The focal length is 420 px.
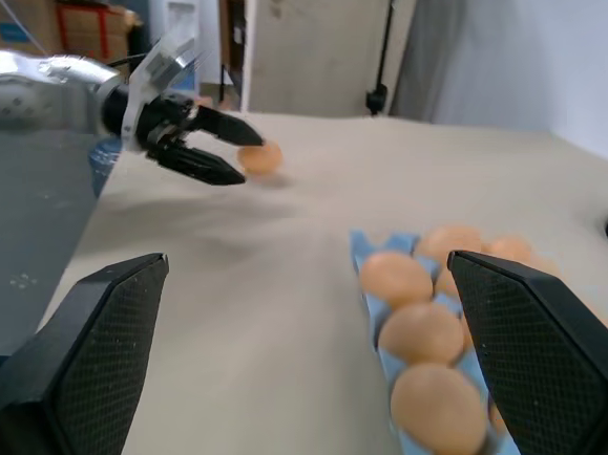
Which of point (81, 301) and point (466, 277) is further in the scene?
point (466, 277)

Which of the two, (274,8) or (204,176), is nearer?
(204,176)

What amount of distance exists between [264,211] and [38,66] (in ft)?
0.744

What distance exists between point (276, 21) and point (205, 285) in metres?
1.001

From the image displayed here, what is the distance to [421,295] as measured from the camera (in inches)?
10.39

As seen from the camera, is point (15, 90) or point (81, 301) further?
point (15, 90)

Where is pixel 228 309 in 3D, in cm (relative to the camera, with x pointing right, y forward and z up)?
(-5.1, 27.6, -5.5)

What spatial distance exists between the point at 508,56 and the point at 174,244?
95.8 centimetres

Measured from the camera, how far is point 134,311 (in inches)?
3.16

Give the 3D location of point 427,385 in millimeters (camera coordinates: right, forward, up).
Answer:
(57, 192, -73)

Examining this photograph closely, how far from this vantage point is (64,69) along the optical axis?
1.124 feet

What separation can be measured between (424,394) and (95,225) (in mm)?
284

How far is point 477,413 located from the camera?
0.619 ft

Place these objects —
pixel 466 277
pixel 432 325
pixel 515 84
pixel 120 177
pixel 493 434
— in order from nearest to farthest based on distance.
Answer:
pixel 466 277
pixel 493 434
pixel 432 325
pixel 120 177
pixel 515 84

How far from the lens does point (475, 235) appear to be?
31.8cm

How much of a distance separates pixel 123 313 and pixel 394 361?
0.572ft

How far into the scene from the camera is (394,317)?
24.1 cm

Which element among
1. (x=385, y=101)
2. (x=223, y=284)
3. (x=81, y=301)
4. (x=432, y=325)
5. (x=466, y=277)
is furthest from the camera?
(x=385, y=101)

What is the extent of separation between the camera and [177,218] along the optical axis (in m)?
0.369

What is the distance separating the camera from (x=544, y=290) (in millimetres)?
74

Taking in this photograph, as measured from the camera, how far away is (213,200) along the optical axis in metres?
0.404

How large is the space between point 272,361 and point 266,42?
1.066m

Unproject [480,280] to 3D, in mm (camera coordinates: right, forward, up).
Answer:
(39, 92, -12)
